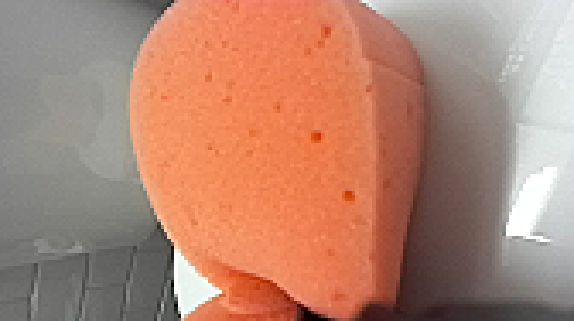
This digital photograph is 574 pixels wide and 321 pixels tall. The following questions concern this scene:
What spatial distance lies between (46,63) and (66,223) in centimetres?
18.7

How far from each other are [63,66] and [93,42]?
42 mm

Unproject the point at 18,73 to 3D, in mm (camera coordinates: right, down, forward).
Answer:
(-264, -91, 301)

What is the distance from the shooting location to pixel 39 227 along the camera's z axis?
34.7 cm

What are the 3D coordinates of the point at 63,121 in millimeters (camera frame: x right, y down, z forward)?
(-240, -47, 330)

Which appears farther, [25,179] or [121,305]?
[121,305]

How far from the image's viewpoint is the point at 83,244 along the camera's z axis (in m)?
0.395

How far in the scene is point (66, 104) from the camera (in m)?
0.329

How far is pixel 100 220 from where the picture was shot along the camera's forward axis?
15.12 inches

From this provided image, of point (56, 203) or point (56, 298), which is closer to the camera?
point (56, 203)

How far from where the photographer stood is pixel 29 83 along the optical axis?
1.008 ft

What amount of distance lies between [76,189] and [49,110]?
95mm

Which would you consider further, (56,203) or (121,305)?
(121,305)

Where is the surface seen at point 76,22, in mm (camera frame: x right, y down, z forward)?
(-218, -152, 319)

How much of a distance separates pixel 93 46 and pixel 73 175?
0.495 feet

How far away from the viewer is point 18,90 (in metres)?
0.304

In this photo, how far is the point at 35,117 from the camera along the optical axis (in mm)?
317

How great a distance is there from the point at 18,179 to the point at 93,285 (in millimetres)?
341

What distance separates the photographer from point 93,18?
32.8 centimetres

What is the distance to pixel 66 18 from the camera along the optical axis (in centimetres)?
31.3

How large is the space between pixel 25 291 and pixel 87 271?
3.59 inches
